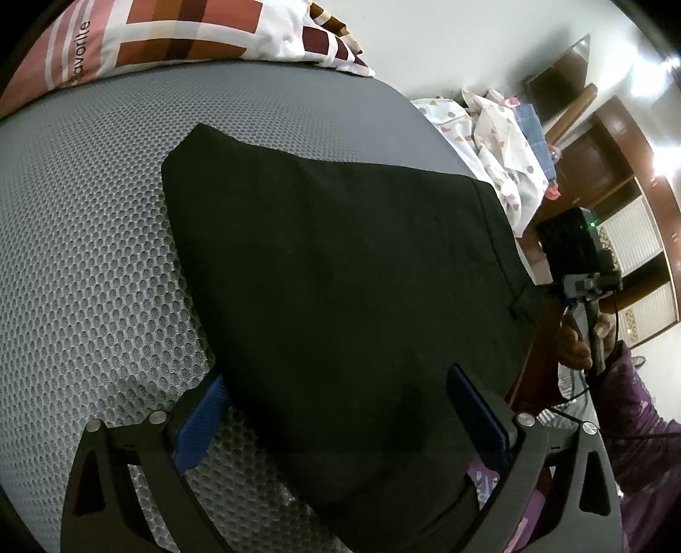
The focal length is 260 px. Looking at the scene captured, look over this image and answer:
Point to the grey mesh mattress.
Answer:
(85, 264)

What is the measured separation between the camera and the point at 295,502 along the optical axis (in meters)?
0.10

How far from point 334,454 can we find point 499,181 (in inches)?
33.72

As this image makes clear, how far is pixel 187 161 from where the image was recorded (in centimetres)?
11.8

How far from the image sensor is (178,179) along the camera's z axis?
11.5cm

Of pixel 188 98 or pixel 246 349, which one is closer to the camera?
pixel 246 349

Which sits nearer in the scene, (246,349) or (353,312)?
(246,349)

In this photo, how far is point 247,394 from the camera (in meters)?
0.09

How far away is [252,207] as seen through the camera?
122 millimetres

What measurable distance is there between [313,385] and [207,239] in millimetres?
80

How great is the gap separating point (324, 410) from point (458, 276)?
0.464 feet

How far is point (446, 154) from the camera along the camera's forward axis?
0.42 metres

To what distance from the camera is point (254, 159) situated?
0.447ft

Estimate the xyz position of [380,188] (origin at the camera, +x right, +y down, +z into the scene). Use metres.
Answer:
(0.028, -0.071, 0.179)

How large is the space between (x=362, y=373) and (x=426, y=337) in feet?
0.16

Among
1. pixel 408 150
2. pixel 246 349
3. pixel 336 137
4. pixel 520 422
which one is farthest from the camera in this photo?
pixel 408 150

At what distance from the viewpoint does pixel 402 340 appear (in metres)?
0.13

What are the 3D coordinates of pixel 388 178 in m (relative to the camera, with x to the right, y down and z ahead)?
(0.036, -0.083, 0.188)
